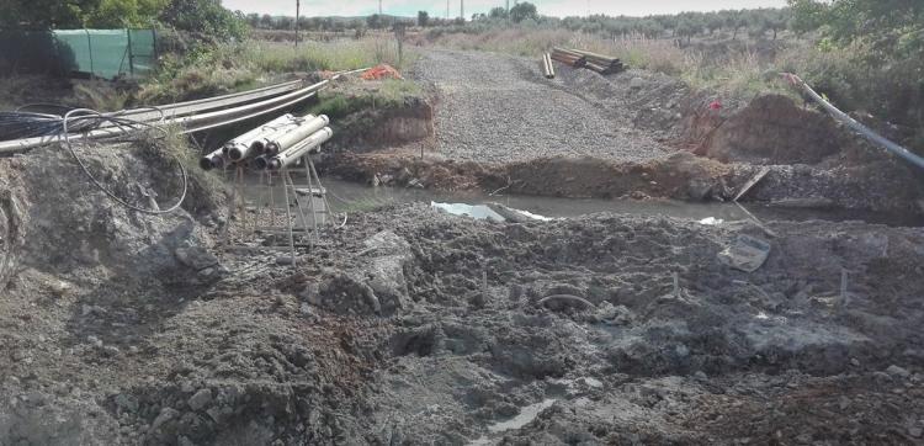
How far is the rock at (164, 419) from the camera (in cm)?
552.0
